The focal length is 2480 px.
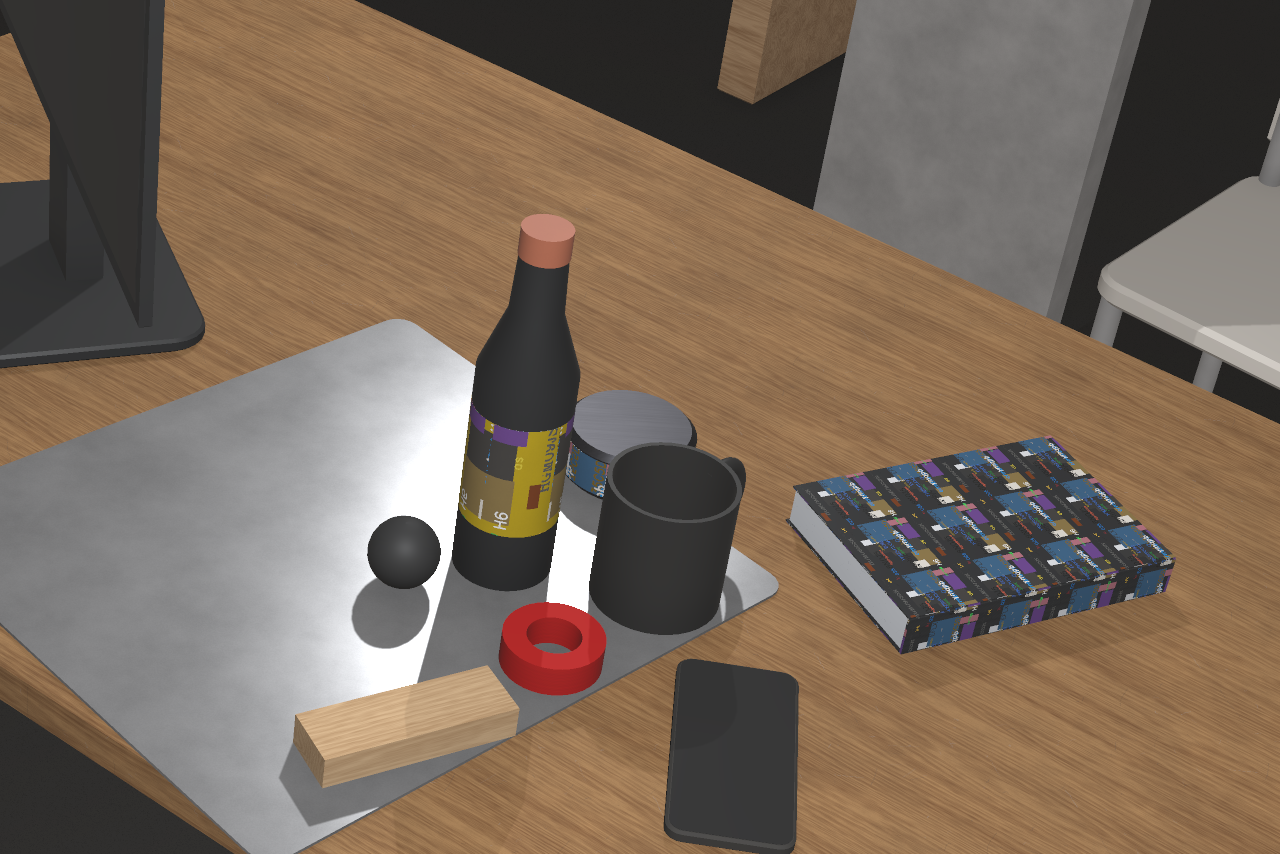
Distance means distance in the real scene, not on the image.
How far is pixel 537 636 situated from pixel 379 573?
0.099 m

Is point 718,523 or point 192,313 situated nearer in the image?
point 718,523

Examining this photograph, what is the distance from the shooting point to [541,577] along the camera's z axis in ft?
4.841

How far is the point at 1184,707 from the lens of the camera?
4.824 ft

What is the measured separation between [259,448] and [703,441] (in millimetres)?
290

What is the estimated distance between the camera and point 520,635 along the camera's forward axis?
1.404 metres

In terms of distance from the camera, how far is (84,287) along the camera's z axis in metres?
1.656

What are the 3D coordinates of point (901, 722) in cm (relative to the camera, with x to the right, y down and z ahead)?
(15.0, 16.9, 142.2)

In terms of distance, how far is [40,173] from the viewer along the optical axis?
178.9cm

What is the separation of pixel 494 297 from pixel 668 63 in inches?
99.92

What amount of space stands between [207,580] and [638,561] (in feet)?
0.818

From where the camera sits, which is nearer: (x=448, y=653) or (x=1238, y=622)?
(x=448, y=653)

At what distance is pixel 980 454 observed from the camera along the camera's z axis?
63.51 inches

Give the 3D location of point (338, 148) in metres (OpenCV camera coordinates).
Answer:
(-0.229, -0.211, 1.883)

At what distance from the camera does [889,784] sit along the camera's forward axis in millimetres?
1376

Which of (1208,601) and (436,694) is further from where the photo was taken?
(1208,601)

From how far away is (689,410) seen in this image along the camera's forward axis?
1.656 metres
